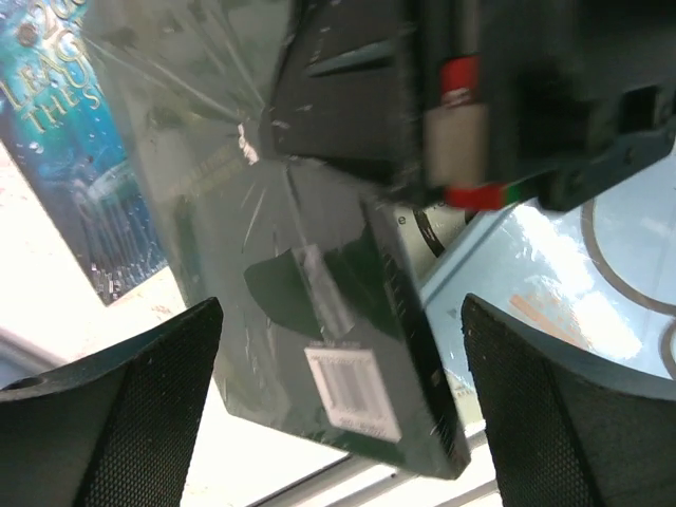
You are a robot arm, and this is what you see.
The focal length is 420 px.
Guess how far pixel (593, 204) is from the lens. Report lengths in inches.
7.0in.

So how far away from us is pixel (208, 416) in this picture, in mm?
274mm.

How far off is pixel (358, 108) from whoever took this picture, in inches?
3.2in.

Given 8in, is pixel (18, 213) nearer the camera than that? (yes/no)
No.

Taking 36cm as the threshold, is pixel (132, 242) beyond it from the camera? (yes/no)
No.

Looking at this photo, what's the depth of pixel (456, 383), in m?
0.212m.

